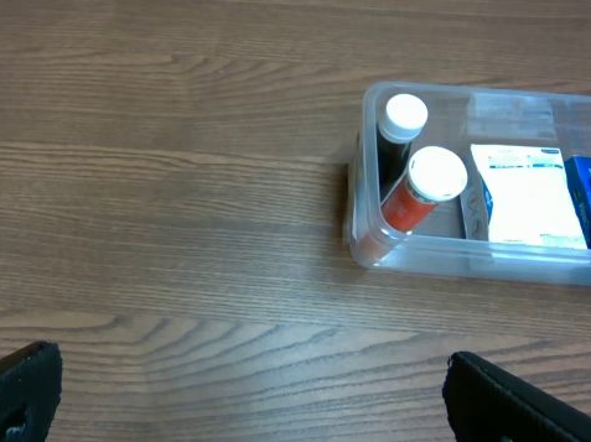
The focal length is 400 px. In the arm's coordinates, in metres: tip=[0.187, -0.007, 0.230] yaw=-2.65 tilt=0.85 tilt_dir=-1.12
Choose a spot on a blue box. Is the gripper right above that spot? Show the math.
Blue box: at (581, 166)
Going straight down, the gripper lands at: (236, 383)
Gap right in the picture ≈ 0.298 m
Gap up in the picture ≈ 0.178 m
Picture right, in the arm's axes = (cos(yaw), sin(yaw)) = (cos(-2.65), sin(-2.65)) = (-0.882, -0.472)
Picture up, in the arm's axes = (-sin(yaw), cos(yaw)) = (0.472, -0.882)
Move = gap right × picture right + gap up × picture up = 0.298 × (-0.882, -0.472) + 0.178 × (0.472, -0.882) = (-0.179, -0.298) m
New position = tip + move = (0.187, -0.007) + (-0.179, -0.298) = (0.008, -0.305) m
Length of the move = √((-0.179)² + (-0.298)²) = 0.348 m
Lined up (within 0.02 m)? 0.348 ≥ 0.02, so no
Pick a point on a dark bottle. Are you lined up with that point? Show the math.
Dark bottle: at (403, 121)
Going straight down, the gripper lands at: (236, 383)
Gap right in the picture ≈ 0.110 m
Gap up in the picture ≈ 0.167 m
Picture right, in the arm's axes = (cos(yaw), sin(yaw)) = (cos(-2.65), sin(-2.65)) = (-0.882, -0.472)
Picture up, in the arm's axes = (-sin(yaw), cos(yaw)) = (0.472, -0.882)
Move = gap right × picture right + gap up × picture up = 0.110 × (-0.882, -0.472) + 0.167 × (0.472, -0.882) = (-0.018, -0.199) m
New position = tip + move = (0.187, -0.007) + (-0.018, -0.199) = (0.169, -0.206) m
Length of the move = √((-0.018)² + (-0.199)²) = 0.200 m
Lined up (within 0.02 m)? 0.200 ≥ 0.02, so no
